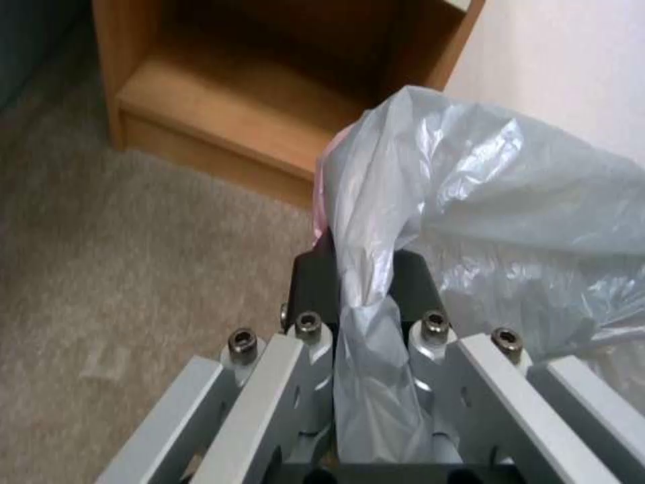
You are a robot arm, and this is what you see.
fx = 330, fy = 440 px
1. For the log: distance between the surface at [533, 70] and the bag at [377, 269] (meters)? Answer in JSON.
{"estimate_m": 0.772}
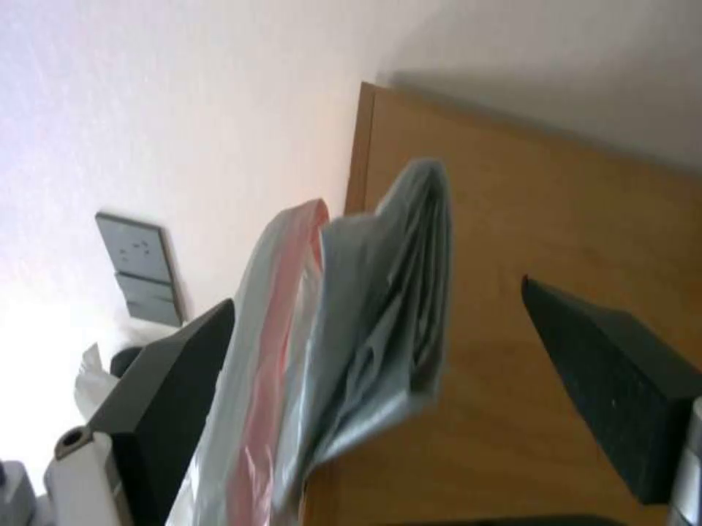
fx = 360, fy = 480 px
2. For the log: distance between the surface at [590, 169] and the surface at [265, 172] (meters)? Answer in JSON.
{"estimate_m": 0.330}
